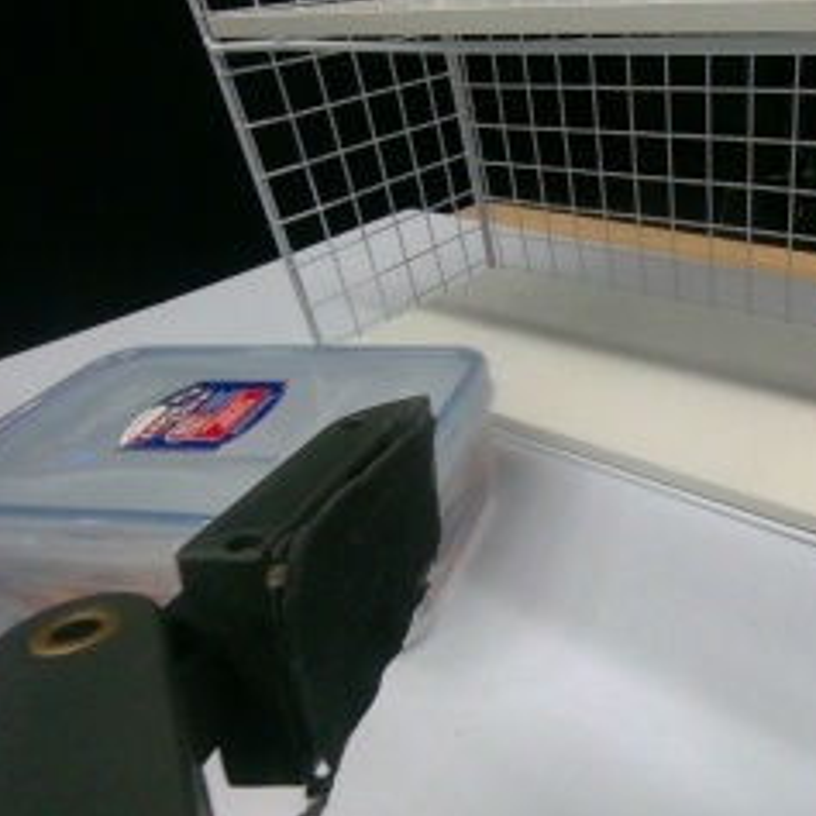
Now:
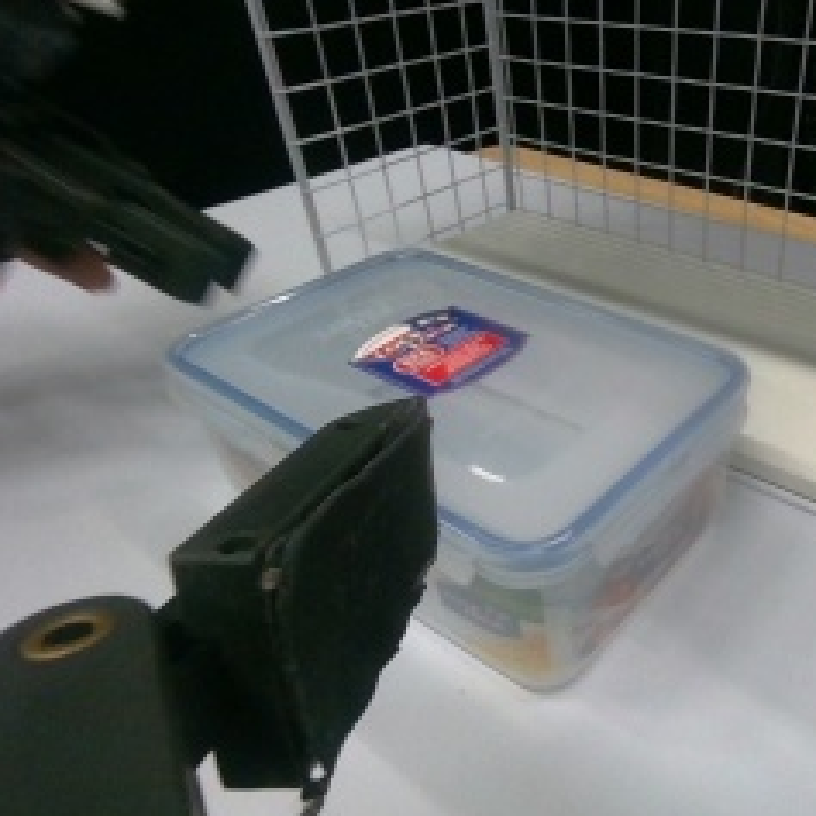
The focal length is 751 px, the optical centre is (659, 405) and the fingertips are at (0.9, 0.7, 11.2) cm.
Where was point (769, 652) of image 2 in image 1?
[744, 669]
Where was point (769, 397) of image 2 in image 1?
[742, 428]
